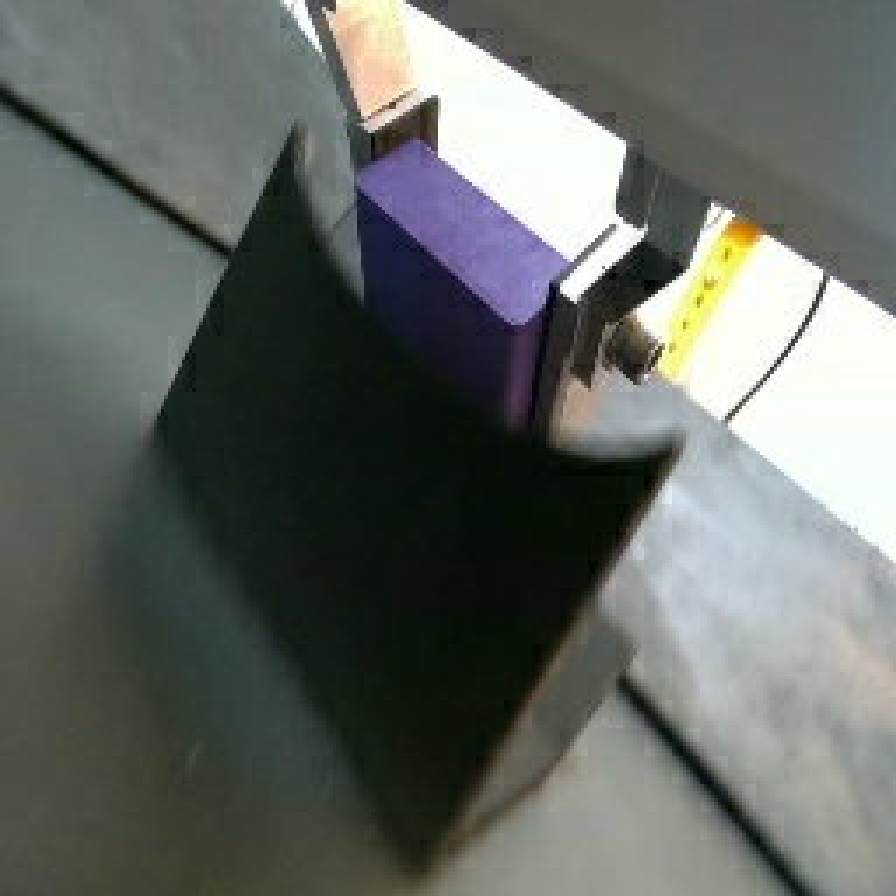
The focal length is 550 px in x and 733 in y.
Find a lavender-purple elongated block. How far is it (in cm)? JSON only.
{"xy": [453, 274], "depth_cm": 11.3}
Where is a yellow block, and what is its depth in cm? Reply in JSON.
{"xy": [733, 246], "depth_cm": 48.8}
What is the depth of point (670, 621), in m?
0.315
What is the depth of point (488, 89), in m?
0.685
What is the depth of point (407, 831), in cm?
10.2
